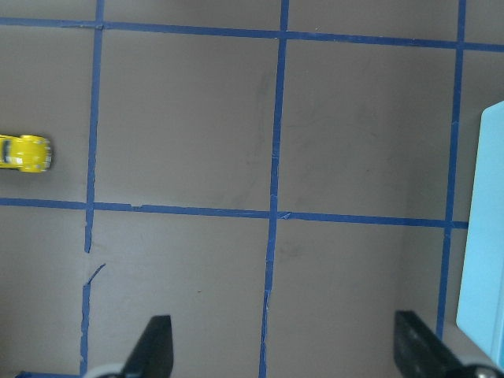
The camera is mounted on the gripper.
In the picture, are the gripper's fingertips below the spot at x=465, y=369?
no
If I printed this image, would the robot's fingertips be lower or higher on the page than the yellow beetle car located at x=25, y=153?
lower
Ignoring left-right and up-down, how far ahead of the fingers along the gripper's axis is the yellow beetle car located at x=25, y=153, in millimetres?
307 mm
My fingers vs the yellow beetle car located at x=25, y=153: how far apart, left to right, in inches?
11.9 in left
